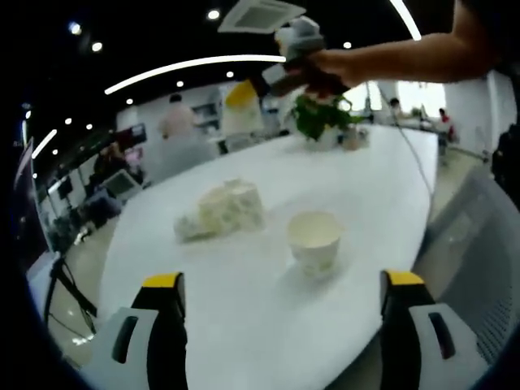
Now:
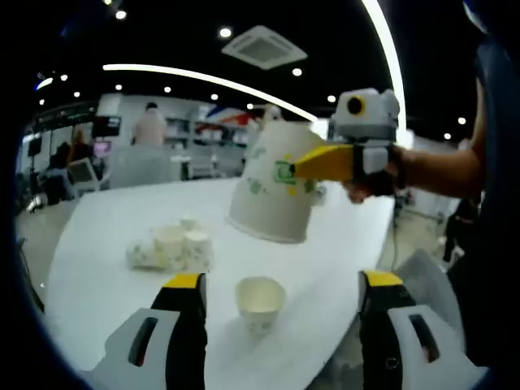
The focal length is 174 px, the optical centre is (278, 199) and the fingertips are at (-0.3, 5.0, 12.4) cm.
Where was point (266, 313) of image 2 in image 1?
[324, 247]
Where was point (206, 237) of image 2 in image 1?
[252, 189]
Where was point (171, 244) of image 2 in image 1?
[216, 203]
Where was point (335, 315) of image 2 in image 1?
[401, 240]
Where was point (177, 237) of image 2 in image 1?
[222, 196]
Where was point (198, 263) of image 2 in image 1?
[248, 217]
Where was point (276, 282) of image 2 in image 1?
[330, 213]
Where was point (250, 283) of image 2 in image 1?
[301, 219]
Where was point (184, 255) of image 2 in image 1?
[232, 212]
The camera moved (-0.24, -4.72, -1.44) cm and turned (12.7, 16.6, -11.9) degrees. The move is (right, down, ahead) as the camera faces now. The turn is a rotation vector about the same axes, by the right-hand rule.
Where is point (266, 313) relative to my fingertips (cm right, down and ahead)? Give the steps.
In image 1: (324, 247)
Lens distortion: too large to triangulate
Estimated depth ~ 18.5 cm
Right of the camera ~ -1.5 cm
Down from the camera ~ 14.3 cm
Offset = (right, down, depth) - fingertips = (-1.5, 14.3, 18.5) - (-0.3, 5.0, 12.4) = (-1.2, 9.3, 6.1) cm
Between the fingers? no
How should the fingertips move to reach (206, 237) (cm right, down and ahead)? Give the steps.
In image 1: (252, 189)
Lens distortion: too large to triangulate
Estimated depth ~ 32.3 cm
Right of the camera ~ -14.4 cm
Down from the camera ~ 7.6 cm
Offset = (right, down, depth) - fingertips = (-14.4, 7.6, 32.3) - (-0.3, 5.0, 12.4) = (-14.1, 2.6, 19.9) cm
Between the fingers? no
